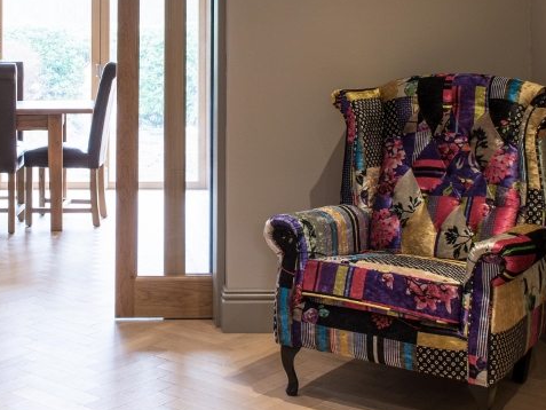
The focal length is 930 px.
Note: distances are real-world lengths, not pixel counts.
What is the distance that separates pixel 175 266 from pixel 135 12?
3.56ft

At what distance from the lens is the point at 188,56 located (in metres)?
3.90

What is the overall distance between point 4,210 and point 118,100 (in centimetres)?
273

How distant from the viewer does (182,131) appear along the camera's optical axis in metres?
3.93

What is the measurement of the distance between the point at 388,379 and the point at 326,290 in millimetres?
496

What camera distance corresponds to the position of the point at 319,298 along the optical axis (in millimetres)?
2889

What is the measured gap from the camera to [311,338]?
9.58 ft

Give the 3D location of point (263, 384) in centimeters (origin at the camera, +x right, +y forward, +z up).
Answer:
(-3, 313, -60)

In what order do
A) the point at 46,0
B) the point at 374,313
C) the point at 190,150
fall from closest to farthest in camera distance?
1. the point at 374,313
2. the point at 190,150
3. the point at 46,0

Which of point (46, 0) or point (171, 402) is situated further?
point (46, 0)

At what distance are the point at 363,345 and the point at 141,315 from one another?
4.74 feet

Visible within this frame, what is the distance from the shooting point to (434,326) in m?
2.66

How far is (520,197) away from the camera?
9.85ft

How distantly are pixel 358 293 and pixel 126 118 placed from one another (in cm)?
156

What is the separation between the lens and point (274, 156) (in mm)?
3757

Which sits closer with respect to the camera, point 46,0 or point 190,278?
point 190,278

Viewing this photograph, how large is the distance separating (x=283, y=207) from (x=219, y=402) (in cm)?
106

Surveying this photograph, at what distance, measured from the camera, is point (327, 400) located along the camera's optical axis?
2.96 metres

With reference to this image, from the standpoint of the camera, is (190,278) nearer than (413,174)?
No

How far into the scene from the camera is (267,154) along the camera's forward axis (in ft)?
12.3

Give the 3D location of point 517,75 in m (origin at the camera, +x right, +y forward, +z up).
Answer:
(1.00, 3.78, 0.53)

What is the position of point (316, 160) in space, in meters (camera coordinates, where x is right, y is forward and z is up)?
(0.18, 3.77, 0.18)

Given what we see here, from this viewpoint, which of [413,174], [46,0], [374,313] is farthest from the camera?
[46,0]
